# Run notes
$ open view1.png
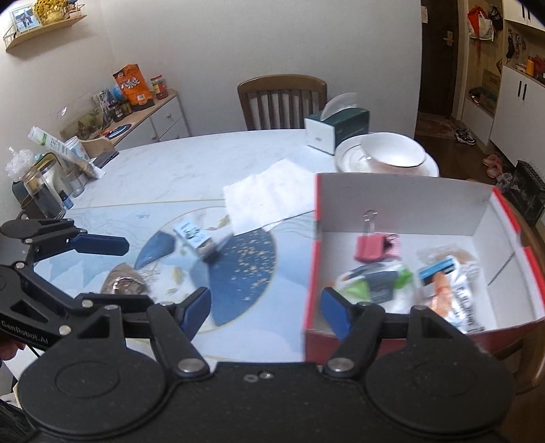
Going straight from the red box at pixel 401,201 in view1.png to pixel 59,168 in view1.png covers 90 cm.
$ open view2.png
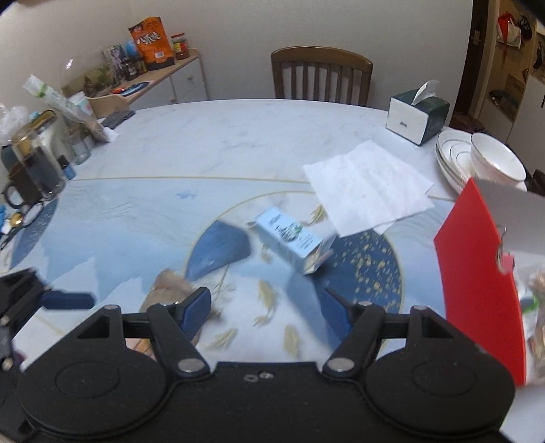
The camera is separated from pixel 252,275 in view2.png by 28 cm.
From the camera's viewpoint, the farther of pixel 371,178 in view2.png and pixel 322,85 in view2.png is pixel 322,85 in view2.png.
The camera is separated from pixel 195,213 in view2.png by 34 cm.
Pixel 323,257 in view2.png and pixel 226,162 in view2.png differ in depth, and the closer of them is pixel 323,257 in view2.png.
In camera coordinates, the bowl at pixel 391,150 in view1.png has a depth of 40 cm.
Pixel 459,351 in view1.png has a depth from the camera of 5 cm.
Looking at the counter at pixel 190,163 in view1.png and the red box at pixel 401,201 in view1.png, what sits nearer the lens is the red box.
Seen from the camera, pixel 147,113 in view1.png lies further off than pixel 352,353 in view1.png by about 95 cm.
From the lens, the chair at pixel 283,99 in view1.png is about 117 cm away.
